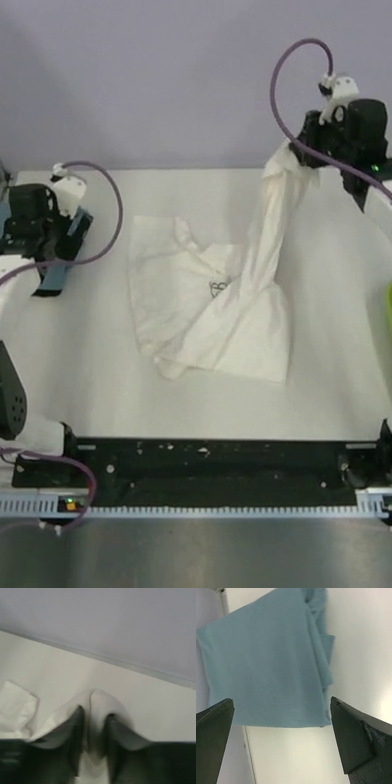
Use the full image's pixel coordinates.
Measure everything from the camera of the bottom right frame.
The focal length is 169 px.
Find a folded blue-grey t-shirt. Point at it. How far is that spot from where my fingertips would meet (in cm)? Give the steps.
Where the fingertips would meet: pixel (280, 702), depth ~ 14.9 cm
Folded blue-grey t-shirt: pixel (265, 658), depth ~ 29.7 cm
Ahead = object depth - fingertip depth = 29.7 - 14.9 = 14.8 cm
Right of the fingertips ~ -2.7 cm
Down from the fingertips ~ -5.7 cm
Distance = sqrt(ahead**2 + right**2 + down**2) = sqrt(14.8**2 + (-2.7)**2 + (-5.7)**2) = 16.1 cm
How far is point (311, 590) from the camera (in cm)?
26.3
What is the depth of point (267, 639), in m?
0.29
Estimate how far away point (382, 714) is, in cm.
25.2
